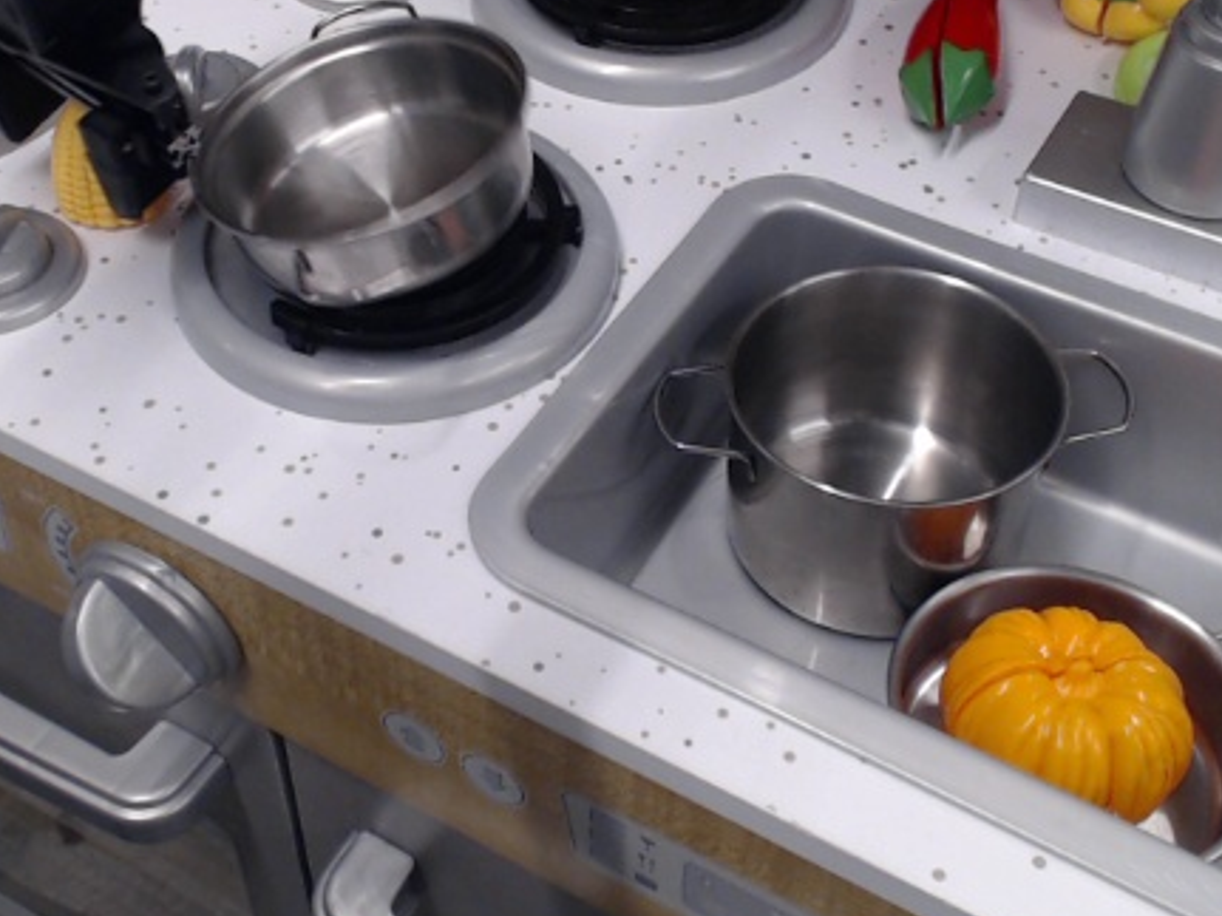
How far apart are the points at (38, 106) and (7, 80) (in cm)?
1.9
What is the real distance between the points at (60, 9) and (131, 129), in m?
0.037
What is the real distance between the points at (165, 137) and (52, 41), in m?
0.039
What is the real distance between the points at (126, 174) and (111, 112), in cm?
1.9
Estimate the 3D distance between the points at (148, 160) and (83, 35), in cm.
3.9
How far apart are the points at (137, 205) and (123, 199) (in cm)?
0.4
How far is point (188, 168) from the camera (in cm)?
52.1
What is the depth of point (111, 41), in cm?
47.5
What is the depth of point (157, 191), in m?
0.521
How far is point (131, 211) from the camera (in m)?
0.511
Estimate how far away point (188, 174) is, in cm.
52.4
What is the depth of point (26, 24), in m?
0.461
